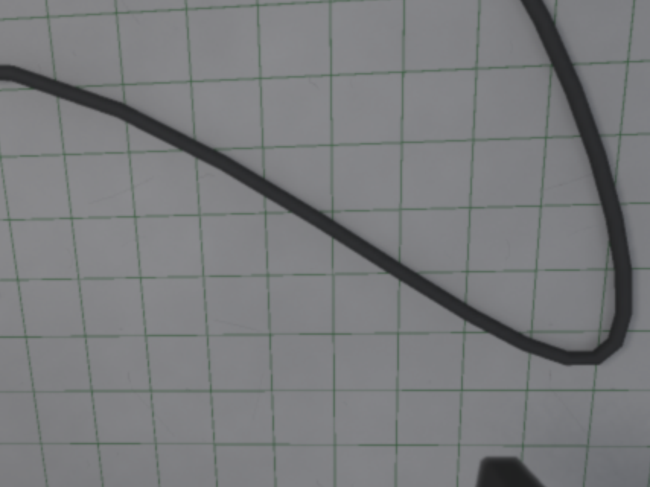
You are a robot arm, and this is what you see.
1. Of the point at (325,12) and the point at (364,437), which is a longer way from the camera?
the point at (364,437)
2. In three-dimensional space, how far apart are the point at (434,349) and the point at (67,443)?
0.142 metres
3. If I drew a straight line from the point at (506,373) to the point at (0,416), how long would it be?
0.188 metres
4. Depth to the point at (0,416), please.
0.271 metres
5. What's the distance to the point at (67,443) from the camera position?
0.276 metres
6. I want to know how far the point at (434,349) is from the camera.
0.269 metres
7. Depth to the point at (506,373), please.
0.273 metres
